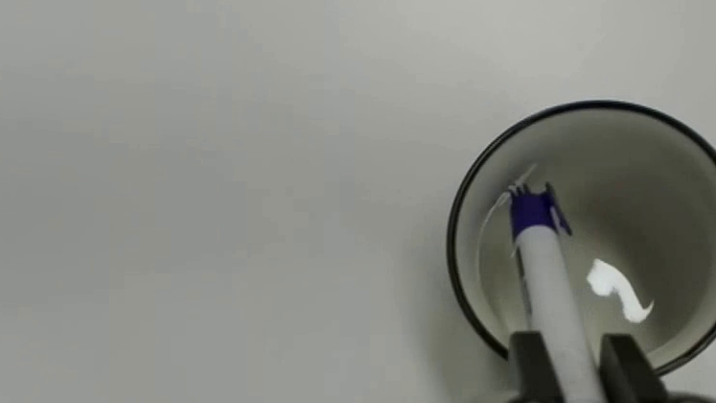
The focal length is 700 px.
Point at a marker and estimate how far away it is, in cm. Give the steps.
Location: (555, 319)
Edges: (528, 318), (577, 308)
Apparent size = √((577 - 528)² + (318 - 308)²) = 50 px
Physical size ≈ 1.3 cm
Distance = focal length · physical size / apparent size = 700 · 1.3 / 50 = 18.2 cm
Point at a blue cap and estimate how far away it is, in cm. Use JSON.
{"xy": [534, 206], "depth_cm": 22.4}
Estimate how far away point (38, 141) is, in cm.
35.4
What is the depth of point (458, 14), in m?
0.335
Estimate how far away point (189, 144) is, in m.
0.342
